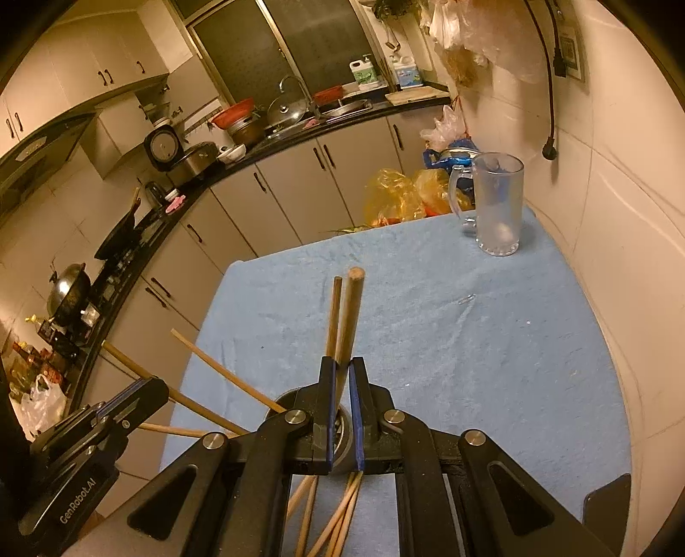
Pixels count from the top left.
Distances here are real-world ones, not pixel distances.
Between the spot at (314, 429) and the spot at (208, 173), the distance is 65.7 in.
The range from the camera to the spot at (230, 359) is 16.7 in.
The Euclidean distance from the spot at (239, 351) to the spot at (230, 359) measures 0.9 in.
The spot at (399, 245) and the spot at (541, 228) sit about 11.0 in from each other.
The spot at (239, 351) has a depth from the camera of 16.9 in.
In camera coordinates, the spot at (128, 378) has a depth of 28.8 in.
